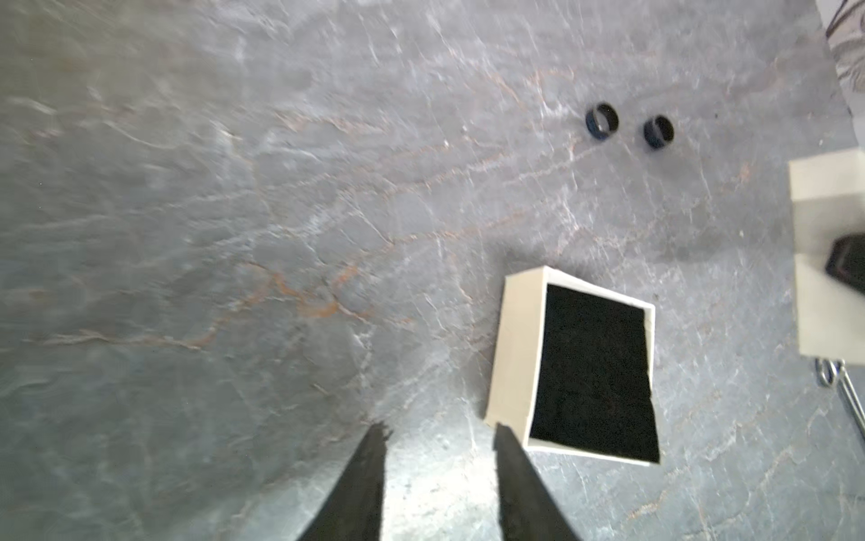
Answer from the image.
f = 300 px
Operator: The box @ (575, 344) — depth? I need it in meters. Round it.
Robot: 0.15m.
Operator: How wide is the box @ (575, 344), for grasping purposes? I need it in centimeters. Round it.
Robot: 8cm.
